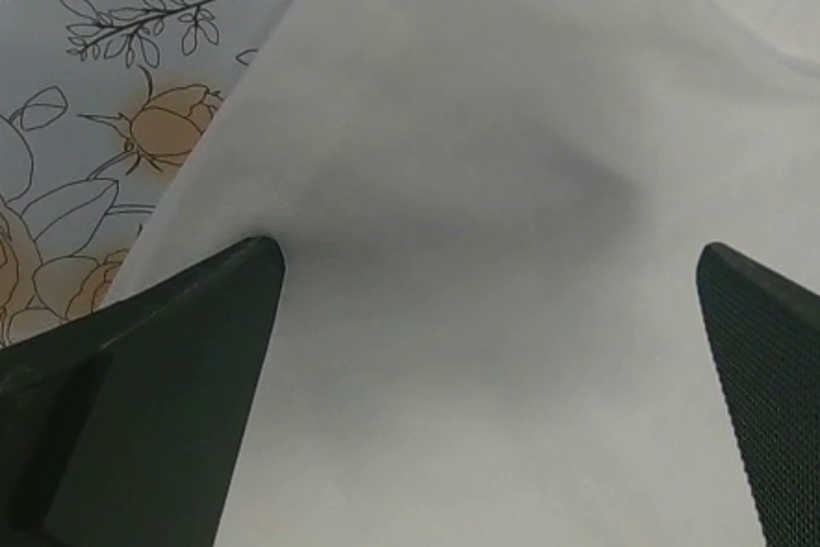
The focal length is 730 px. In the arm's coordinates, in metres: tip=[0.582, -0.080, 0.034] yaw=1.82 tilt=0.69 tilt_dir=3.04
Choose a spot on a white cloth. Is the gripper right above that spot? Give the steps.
White cloth: at (538, 82)
Where the gripper would land: (470, 239)
Offset right in the image ≈ 0.015 m
Offset up in the image ≈ 0.033 m
Image right, in the arm's axes = (cos(yaw), sin(yaw)) = (cos(1.82), sin(1.82)) = (-0.247, 0.969)
Image up, in the arm's axes = (-sin(yaw), cos(yaw)) = (-0.969, -0.247)
Move = offset right × image right + offset up × image up = 0.015 × (-0.247, 0.969) + 0.033 × (-0.969, -0.247) = (-0.036, 0.006) m
Goal = tip + move = (0.582, -0.080) + (-0.036, 0.006) = (0.546, -0.074) m
Distance to move = √((-0.036)² + 0.006²) = 0.036 m
Lined up (within 0.02 m)? 0.036 ≥ 0.02, so no
